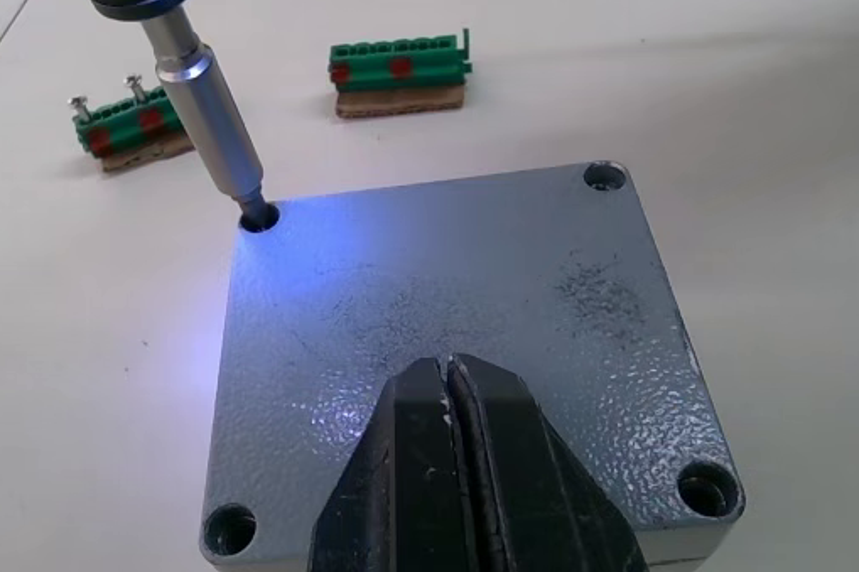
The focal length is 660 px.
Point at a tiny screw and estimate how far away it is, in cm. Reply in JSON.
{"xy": [134, 80], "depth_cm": 21.1}
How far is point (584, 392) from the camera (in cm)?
10.4
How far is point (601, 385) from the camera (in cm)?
10.4
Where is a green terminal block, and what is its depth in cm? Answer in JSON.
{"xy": [426, 59], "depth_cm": 20.7}
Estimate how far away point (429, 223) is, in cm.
13.0
